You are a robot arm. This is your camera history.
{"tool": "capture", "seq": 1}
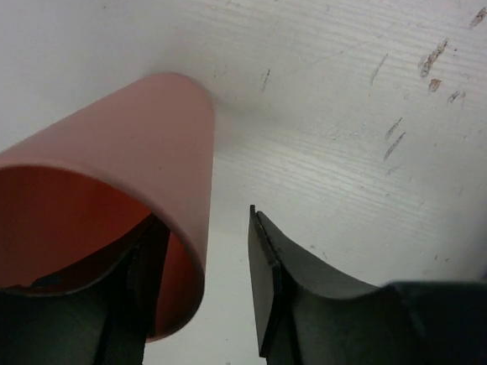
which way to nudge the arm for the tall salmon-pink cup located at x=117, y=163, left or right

left

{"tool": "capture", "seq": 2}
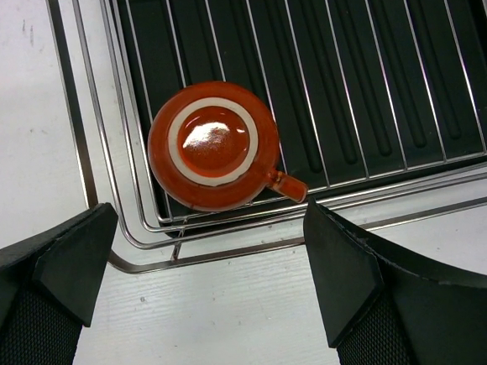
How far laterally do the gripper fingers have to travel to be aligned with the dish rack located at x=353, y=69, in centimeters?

right 11.7 cm

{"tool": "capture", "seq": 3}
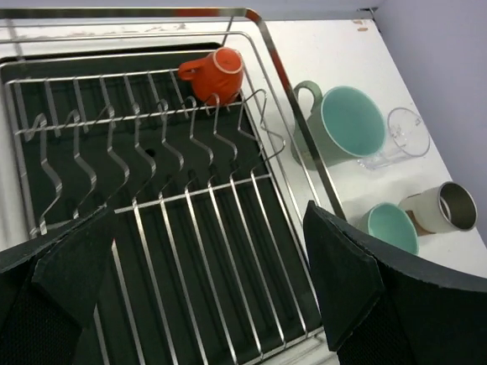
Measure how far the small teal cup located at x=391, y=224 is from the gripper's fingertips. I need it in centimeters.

44.0 cm

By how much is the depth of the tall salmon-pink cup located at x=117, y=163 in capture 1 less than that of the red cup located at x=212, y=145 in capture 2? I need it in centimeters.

9.7 cm

